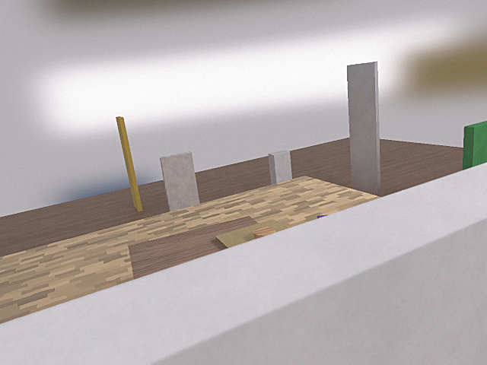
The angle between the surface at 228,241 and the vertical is 89°.
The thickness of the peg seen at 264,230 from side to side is 5.2 cm.
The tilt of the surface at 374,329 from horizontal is 90°.
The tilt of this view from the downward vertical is 75°.
